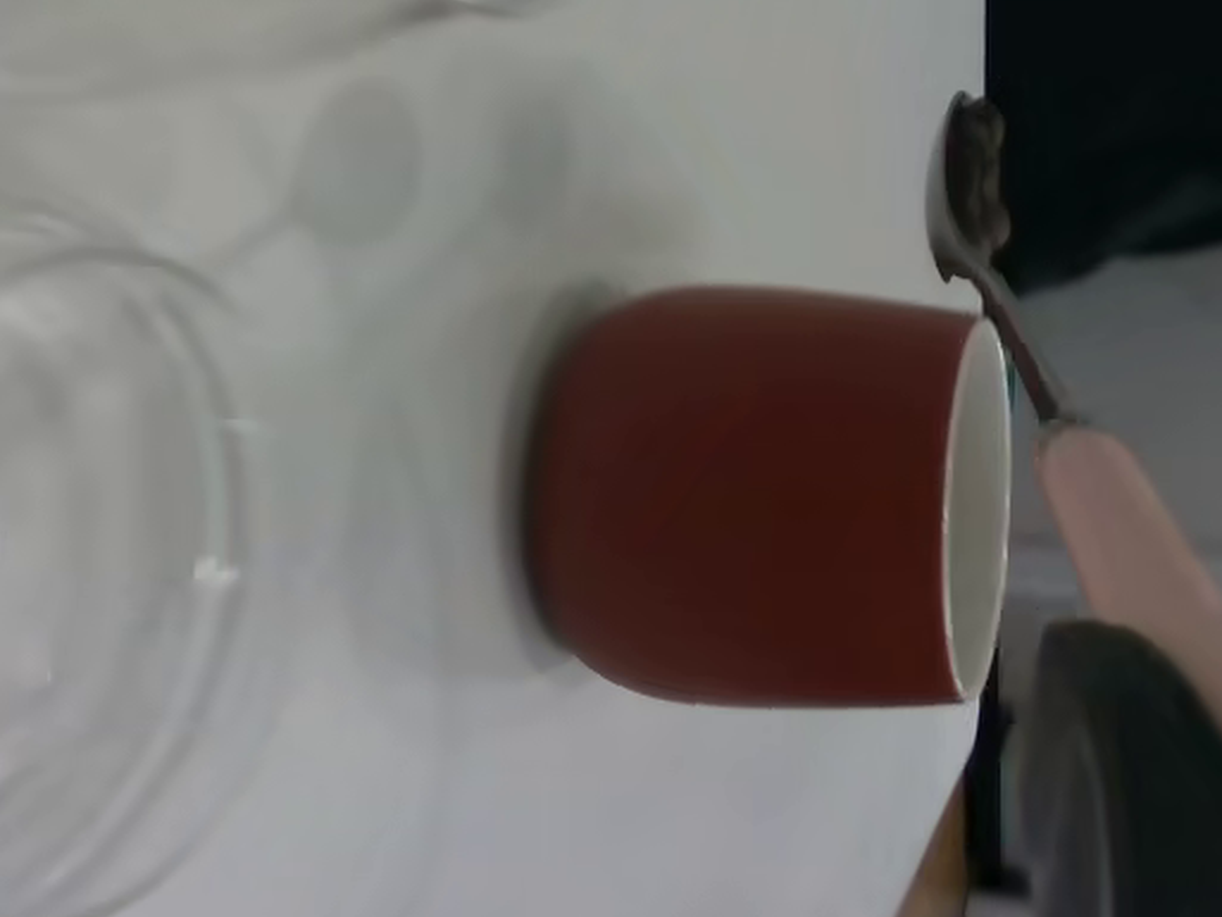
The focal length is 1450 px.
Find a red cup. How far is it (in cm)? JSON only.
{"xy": [770, 506], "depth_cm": 27.7}
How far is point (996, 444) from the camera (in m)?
0.337
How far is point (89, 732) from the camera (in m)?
0.197
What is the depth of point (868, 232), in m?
0.577
